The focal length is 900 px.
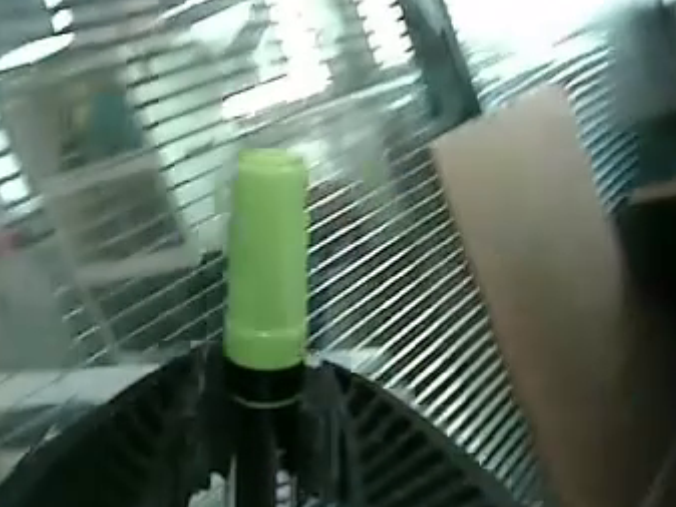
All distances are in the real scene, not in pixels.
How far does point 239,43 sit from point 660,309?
3.287 ft

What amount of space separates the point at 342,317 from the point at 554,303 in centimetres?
46.0

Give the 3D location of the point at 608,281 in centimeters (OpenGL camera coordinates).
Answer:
(44.9, -4.6, -152.1)

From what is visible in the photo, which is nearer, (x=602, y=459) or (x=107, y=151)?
(x=107, y=151)

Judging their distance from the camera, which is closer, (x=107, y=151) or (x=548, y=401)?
(x=107, y=151)

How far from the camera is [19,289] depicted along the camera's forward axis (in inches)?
30.57

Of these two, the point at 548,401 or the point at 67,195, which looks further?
the point at 548,401

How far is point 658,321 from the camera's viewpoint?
1638 mm

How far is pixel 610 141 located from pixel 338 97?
2.238 ft

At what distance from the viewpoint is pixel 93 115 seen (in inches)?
33.38

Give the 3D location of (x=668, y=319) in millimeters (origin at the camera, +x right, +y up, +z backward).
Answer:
(600, -120, -1670)

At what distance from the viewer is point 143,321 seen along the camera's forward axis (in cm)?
86.9

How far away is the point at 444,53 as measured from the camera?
1.27 metres

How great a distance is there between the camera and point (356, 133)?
1.12 m

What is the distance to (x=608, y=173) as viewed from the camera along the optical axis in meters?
1.58

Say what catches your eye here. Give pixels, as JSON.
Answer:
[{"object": "green-capped black marker", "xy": [269, 263]}]

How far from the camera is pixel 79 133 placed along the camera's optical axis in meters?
0.83

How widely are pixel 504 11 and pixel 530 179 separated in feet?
0.87
